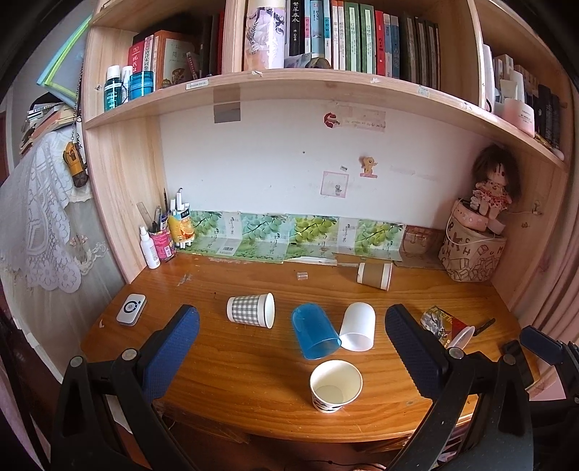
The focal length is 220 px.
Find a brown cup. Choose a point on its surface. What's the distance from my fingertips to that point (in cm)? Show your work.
Where the fingertips would meet: at (289, 300), depth: about 13.1 cm
Brown cup: at (375, 275), depth: about 51.5 cm
Ahead = object depth - fingertip depth = 51.5 - 13.1 = 38.4 cm
Right of the fingertips: about 20.9 cm
Down from the fingertips: about 4.9 cm
Distance = sqrt(ahead^2 + right^2 + down^2) = sqrt(38.4^2 + 20.9^2 + 4.9^2) = 44.0 cm
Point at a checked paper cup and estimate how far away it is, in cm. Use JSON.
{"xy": [250, 310], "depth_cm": 41.1}
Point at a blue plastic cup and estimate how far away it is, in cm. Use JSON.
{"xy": [315, 336], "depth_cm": 35.9}
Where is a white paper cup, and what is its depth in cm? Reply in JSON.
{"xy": [336, 386], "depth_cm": 31.3}
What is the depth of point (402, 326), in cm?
8.9
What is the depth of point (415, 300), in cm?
49.8
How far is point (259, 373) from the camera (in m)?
0.348
